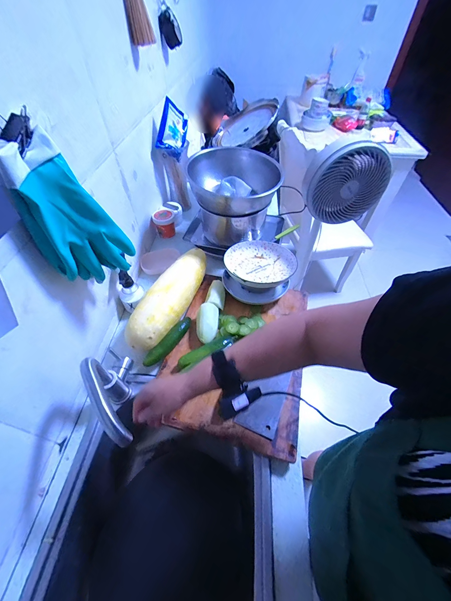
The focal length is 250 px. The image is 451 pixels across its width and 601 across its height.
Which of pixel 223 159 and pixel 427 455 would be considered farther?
pixel 223 159

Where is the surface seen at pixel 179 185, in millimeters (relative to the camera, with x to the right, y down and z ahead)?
(-185, -466, 1013)

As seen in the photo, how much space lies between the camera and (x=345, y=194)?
2.834 ft

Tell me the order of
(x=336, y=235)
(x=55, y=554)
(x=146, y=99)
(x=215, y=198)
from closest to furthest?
(x=55, y=554)
(x=215, y=198)
(x=146, y=99)
(x=336, y=235)

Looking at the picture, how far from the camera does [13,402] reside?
0.389m

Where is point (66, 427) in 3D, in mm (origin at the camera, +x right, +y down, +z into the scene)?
(-328, 262, 517)

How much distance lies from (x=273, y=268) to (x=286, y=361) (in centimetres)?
39.6

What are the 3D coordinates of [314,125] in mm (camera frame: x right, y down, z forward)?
(592, -1166, 1672)

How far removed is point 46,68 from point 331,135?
1.775 metres

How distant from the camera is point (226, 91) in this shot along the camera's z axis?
6.400 ft

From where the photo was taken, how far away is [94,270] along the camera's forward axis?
18.28 inches

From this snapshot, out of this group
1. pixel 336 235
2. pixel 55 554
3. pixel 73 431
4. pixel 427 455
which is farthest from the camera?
pixel 336 235

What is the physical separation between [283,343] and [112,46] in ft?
2.575

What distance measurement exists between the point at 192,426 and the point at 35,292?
37.9cm

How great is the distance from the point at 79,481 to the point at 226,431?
0.983ft

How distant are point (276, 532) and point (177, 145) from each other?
109.7 centimetres

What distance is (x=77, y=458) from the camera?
50.0 cm

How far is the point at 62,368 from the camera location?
19.45 inches

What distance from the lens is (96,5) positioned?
1.727 feet

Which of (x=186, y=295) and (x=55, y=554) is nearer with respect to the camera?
(x=55, y=554)

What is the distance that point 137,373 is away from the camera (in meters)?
0.605

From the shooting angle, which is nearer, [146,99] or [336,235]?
[146,99]

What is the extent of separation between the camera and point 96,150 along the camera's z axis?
550 mm
